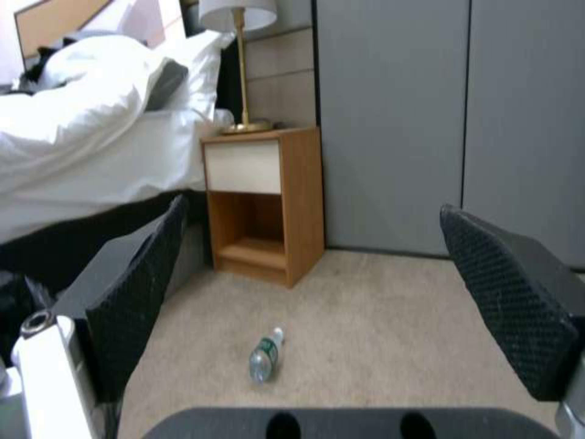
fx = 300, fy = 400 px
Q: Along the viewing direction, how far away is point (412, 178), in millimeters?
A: The camera is 1195 millimeters from point (412, 178).
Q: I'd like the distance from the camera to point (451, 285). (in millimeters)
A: About 1024 millimeters.
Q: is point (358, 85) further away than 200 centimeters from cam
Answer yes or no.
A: no
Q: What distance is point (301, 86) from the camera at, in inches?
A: Roughly 50.0 inches.
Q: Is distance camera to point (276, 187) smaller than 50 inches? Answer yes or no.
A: yes
